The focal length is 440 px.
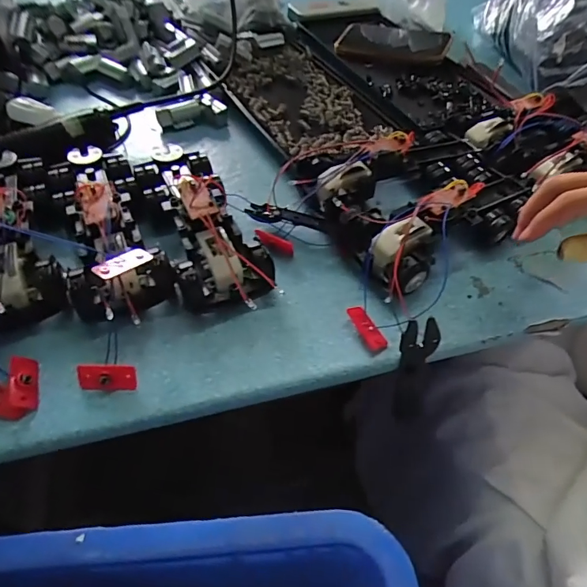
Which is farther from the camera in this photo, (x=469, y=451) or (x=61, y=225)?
(x=469, y=451)

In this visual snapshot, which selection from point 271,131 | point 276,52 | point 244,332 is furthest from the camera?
point 276,52

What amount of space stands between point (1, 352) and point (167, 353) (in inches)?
4.63

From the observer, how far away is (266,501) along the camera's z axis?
763 millimetres

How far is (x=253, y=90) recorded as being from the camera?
0.58m

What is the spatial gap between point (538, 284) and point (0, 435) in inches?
16.57

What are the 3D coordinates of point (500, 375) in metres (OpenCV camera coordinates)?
(0.209, 0.083, 0.439)

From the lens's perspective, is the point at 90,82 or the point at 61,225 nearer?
the point at 61,225

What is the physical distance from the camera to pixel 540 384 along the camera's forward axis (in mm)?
424

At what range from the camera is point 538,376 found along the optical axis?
1.402 ft

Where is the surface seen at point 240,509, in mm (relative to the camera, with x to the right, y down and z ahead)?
(-92, 371, 749)

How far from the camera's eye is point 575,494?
35.5 centimetres

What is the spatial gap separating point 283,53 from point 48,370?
1.807 feet

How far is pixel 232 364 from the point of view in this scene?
0.31 meters

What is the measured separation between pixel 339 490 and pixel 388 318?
21.48 inches

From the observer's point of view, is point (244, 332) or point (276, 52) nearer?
point (244, 332)

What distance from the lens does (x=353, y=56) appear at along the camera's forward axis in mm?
663

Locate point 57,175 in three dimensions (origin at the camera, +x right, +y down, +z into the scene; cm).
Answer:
(-22.0, -11.0, 40.5)

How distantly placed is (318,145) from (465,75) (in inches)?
11.23

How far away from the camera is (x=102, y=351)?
0.32 m

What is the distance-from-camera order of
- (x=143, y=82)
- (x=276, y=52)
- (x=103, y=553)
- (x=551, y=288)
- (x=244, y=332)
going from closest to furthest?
(x=103, y=553), (x=244, y=332), (x=551, y=288), (x=143, y=82), (x=276, y=52)

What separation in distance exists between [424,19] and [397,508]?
72.5cm

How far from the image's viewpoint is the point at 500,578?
1.209 feet
